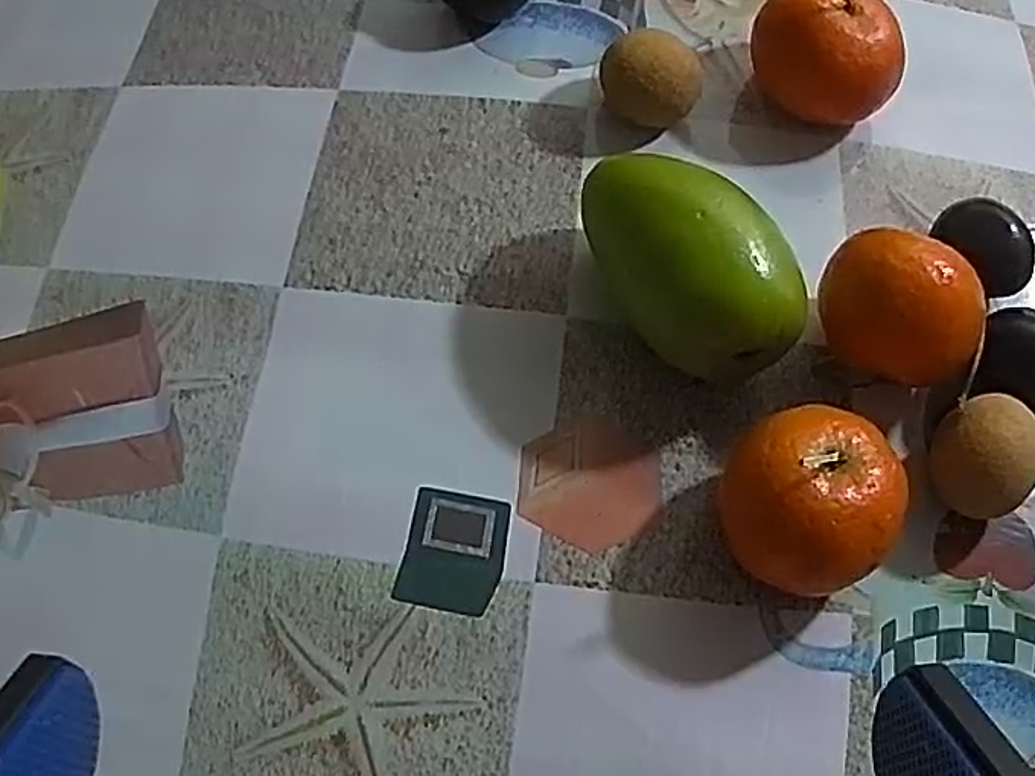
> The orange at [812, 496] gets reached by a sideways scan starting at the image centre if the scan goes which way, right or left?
right
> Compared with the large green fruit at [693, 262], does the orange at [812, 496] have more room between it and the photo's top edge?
yes
